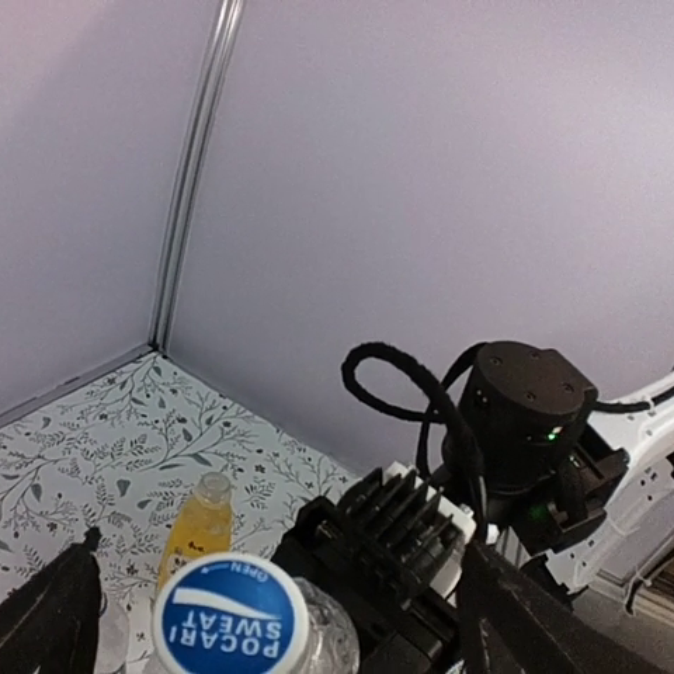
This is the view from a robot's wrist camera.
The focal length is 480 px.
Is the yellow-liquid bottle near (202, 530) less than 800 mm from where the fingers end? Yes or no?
Yes.
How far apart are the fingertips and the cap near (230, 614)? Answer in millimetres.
22 mm.
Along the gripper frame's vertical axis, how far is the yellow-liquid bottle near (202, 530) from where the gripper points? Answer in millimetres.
236 mm down.
